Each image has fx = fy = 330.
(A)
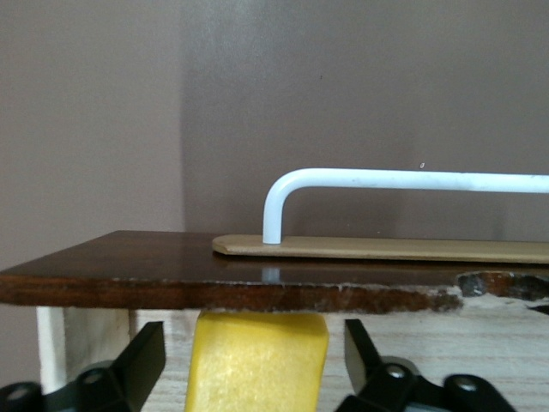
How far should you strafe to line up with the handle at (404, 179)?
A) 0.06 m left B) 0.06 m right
B)
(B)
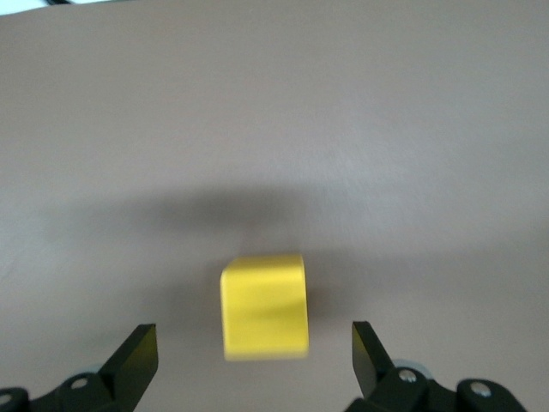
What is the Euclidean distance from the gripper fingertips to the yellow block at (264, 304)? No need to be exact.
0.03 m
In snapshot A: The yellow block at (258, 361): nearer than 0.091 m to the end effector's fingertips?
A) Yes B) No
A)
